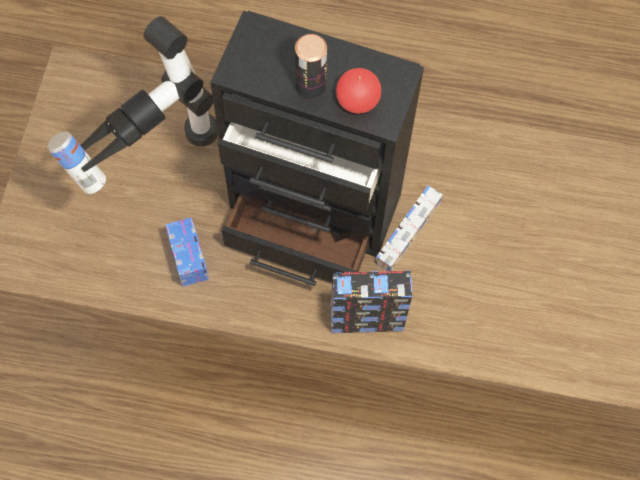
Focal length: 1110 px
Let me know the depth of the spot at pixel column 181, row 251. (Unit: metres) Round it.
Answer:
From the lens, the spot at pixel column 181, row 251 is about 2.4m away.
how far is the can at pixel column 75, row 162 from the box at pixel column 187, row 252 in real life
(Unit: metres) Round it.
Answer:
As the crow flies, the box at pixel column 187, row 252 to the can at pixel column 75, row 162 is 0.3m.
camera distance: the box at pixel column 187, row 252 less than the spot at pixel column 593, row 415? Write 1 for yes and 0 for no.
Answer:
1
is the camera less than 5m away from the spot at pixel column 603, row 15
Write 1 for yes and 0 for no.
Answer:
1
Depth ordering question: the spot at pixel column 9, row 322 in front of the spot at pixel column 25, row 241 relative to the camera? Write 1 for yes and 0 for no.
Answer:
0
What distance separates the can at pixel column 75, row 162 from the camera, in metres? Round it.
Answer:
The camera's distance to the can at pixel column 75, row 162 comes out to 2.2m.
